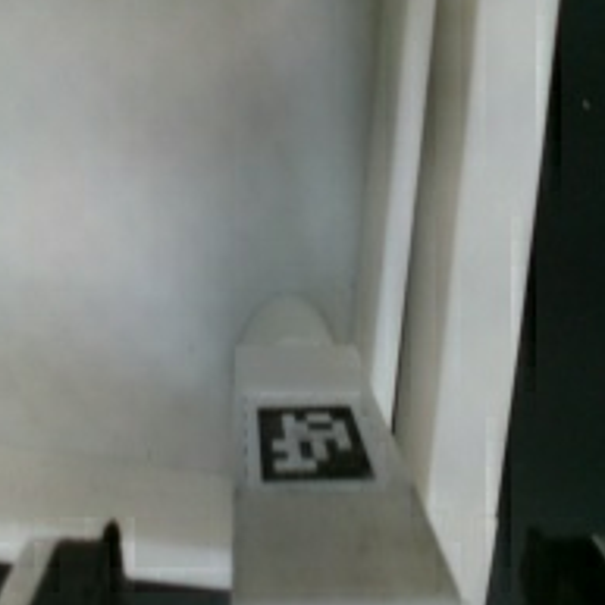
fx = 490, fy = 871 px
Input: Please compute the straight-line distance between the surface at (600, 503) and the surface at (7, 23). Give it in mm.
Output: approximately 206 mm
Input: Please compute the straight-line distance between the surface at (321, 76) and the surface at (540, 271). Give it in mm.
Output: approximately 80 mm
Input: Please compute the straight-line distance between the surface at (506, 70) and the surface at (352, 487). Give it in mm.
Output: approximately 76 mm
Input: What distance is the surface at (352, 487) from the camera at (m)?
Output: approximately 0.083 m
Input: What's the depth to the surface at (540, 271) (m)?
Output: approximately 0.162 m
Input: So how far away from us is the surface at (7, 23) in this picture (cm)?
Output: approximately 13.2 cm
